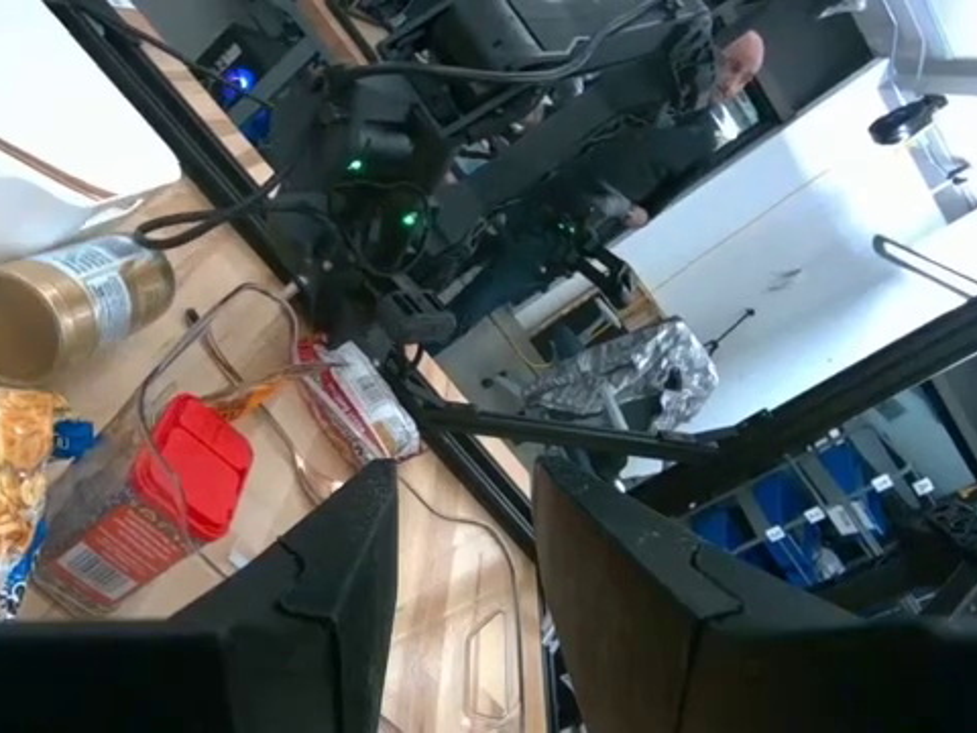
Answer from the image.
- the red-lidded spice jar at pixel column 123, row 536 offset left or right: 12.7 cm to the left
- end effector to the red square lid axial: 16.5 cm
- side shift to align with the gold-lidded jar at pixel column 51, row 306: 18.2 cm to the left
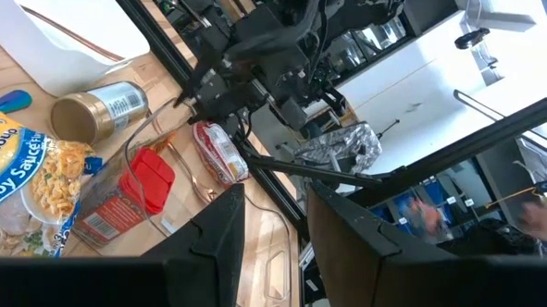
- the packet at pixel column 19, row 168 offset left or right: 18.5 cm to the left
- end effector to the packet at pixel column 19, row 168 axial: 10.6 cm
